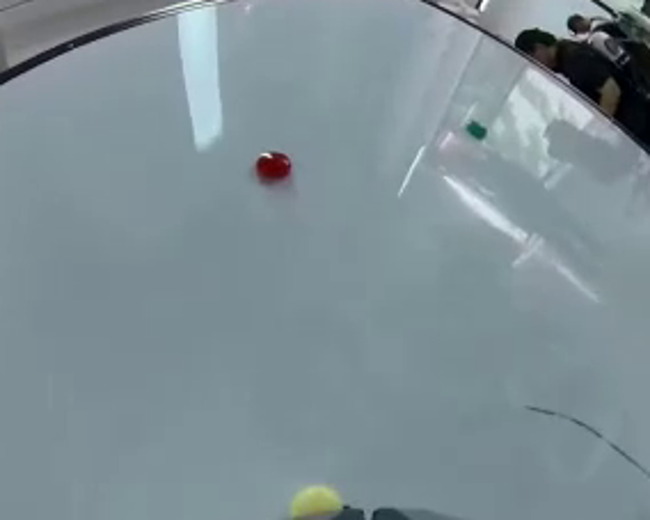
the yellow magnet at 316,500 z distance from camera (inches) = 4.9
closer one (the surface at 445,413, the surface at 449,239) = surface at 445,413
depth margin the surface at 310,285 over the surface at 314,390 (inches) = 1.2
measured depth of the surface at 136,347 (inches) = 6.0
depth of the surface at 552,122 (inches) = 14.2
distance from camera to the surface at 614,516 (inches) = 4.9
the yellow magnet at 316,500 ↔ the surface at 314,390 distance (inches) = 1.9
